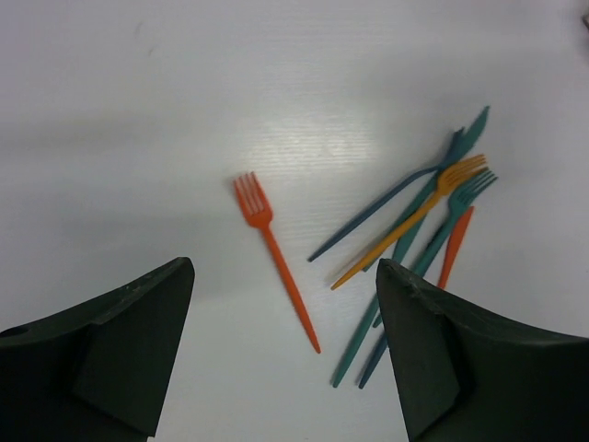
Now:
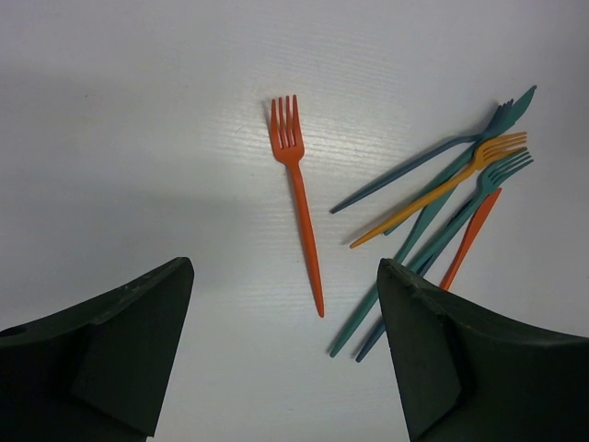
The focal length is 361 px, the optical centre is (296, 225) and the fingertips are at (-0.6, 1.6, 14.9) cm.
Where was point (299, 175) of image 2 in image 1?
[272, 235]
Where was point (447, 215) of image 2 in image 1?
[423, 241]
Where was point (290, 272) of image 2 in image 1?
[280, 318]
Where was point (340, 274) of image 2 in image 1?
[328, 314]
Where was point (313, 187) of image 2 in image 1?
[287, 243]
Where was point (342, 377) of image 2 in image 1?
[348, 404]
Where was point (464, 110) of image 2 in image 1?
[419, 145]
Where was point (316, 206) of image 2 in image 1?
[293, 258]
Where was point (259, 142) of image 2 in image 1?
[231, 214]
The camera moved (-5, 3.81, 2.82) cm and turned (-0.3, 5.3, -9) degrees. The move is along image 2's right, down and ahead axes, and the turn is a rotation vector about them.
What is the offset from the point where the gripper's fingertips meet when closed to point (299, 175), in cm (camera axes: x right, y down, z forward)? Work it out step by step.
In image 1: (272, 235)
Lens distortion: small
With the camera's turn undone = (272, 235) rotated by (0.3, -5.3, 9) degrees = (237, 227)
Parallax in x = 237 - 299 = -62 px
Pixels from centre = 237 - 296 = -59 px
Depth = (focal length * move right - pixels from centre * move ahead) / parallax = (361 * (-5) - (-59) * 2.82) / (-62) = (-1805 - (-166.38)) / (-62) = -1638.62 / (-62) = 26.4 cm
Right of the camera = (x - centre x) * depth / focal length = (299 - 296) * 26.4 / 361 = 0.2 cm
Down from the camera = (y - centre y) * depth / focal length = (175 - 225) * 26.4 / 361 = -3.7 cm
Offset = (right, down, depth) - fingertips = (0.2, -3.7, 26.4) - (-0.6, 1.6, 14.9) = (0.8, -5.3, 11.5) cm
If I closed now, would that point be between the fingertips? no
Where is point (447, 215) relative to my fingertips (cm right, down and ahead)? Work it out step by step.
In image 1: (423, 241)
Lens distortion: small
With the camera's turn undone = (423, 241) rotated by (0.3, -5.3, 9) degrees = (383, 255)
Parallax in x = 383 - 447 = -64 px
Pixels from centre = 383 - 296 = 87 px
Depth = (focal length * move right - pixels from centre * move ahead) / parallax = (361 * (-5) - 87 * 2.82) / (-64) = (-1805 - 245.34) / (-64) = -2050.34 / (-64) = 32.0 cm
Right of the camera = (x - centre x) * depth / focal length = (447 - 296) * 32.0 / 361 = 13.4 cm
Down from the camera = (y - centre y) * depth / focal length = (215 - 225) * 32.0 / 361 = -0.9 cm
Offset = (right, down, depth) - fingertips = (13.4, -0.9, 32.0) - (-0.6, 1.6, 14.9) = (14.0, -2.5, 17.1) cm
If I closed now, would that point be between the fingertips? no
